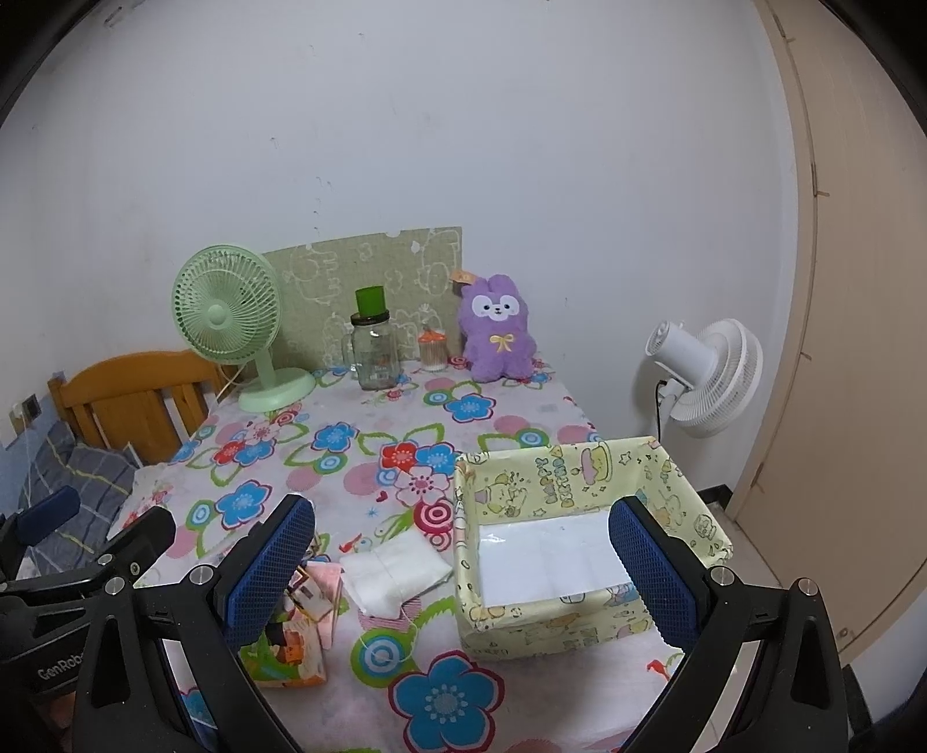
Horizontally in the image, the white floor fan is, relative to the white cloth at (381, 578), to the right.
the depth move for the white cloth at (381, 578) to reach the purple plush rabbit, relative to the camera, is farther
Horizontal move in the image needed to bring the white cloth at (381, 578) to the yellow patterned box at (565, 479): right.
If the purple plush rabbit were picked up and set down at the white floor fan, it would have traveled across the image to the right.
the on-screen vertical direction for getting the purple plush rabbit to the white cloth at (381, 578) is down
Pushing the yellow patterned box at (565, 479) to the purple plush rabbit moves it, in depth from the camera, farther
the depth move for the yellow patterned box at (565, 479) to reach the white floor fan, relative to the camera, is farther
